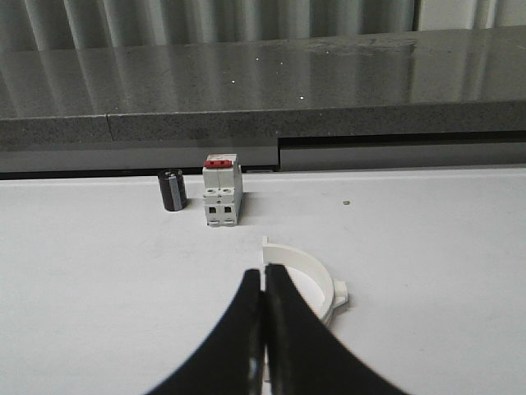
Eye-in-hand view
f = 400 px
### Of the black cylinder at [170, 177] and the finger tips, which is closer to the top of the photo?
the black cylinder at [170, 177]

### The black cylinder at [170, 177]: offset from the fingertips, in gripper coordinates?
left 0.114 m, down 0.088 m, forward 0.362 m

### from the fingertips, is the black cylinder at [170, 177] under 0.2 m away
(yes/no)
no

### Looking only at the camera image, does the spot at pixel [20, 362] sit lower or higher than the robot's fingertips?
lower

